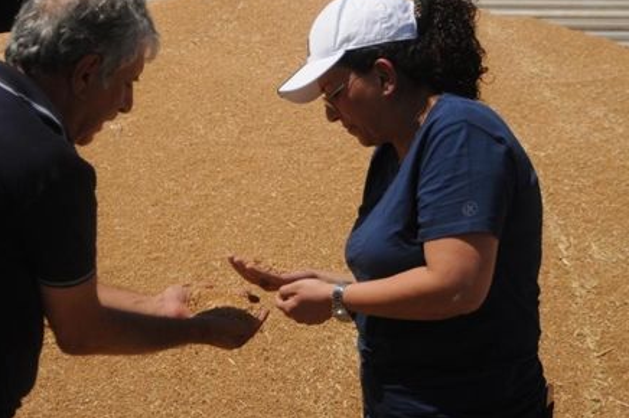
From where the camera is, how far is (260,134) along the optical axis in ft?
23.4

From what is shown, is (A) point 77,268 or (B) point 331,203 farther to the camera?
(B) point 331,203

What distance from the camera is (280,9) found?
8866 mm

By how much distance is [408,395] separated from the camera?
2917 mm

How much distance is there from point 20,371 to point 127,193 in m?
3.94

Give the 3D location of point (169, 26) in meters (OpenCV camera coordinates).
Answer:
(-1.00, -1.27, 8.67)

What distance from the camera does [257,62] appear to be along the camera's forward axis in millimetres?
7992

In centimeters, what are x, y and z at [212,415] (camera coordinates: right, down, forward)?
(-44, 89, 536)

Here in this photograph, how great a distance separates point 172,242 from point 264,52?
2.28 m

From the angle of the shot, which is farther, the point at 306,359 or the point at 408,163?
the point at 306,359

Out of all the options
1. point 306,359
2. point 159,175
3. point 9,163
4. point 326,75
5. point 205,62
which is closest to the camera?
point 9,163

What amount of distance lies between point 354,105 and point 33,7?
79cm

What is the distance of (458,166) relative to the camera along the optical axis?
2.77 meters

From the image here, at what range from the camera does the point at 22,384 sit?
2.73 metres

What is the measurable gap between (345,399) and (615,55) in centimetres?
470

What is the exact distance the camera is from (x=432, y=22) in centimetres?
298

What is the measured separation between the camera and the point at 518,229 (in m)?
2.90

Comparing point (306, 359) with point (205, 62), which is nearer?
point (306, 359)

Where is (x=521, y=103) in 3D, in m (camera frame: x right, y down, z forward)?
(1.26, -0.65, 7.73)

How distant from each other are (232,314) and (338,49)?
2.40 ft

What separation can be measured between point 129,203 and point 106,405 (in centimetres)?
141

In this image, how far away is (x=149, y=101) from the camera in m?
7.46

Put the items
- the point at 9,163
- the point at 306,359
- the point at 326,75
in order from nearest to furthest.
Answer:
the point at 9,163 < the point at 326,75 < the point at 306,359
